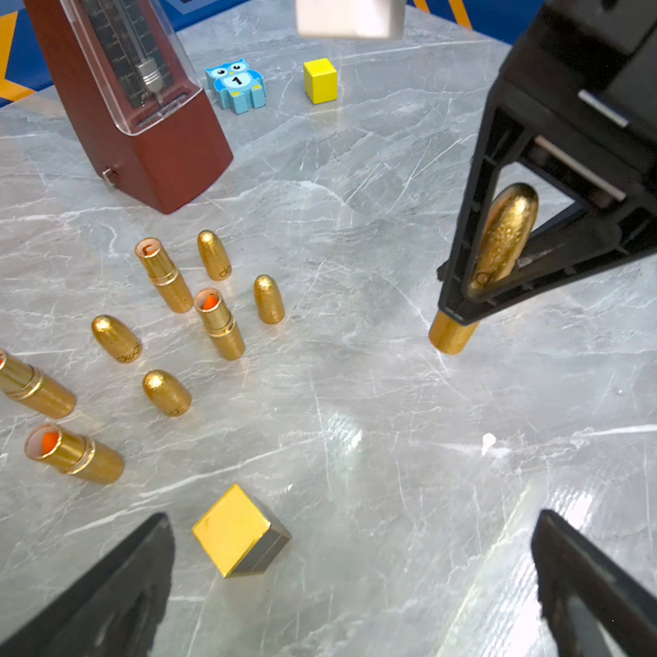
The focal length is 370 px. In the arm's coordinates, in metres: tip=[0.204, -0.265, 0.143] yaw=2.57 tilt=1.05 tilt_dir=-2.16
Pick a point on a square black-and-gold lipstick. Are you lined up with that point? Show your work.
Square black-and-gold lipstick: pixel (233, 531)
Spot straight below the gripper: (346, 557)
Error right in the image ≈ -0.046 m
Error up in the image ≈ 0.005 m
Image right, in the arm's axes = (cos(yaw), sin(yaw)) = (cos(2.57), sin(2.57)) = (-0.841, 0.541)
Image up, in the arm's axes = (-sin(yaw), cos(yaw)) = (-0.541, -0.841)
Move = error right × image right + error up × image up = -0.046 × (-0.841, 0.541) + 0.005 × (-0.541, -0.841) = (0.036, -0.029) m
Target = tip + move = (0.204, -0.265) + (0.036, -0.029) = (0.240, -0.294) m
Length of the move = √(0.036² + (-0.029)²) = 0.046 m
Lined up (within 0.02 m)? 0.046 ≥ 0.02, so no
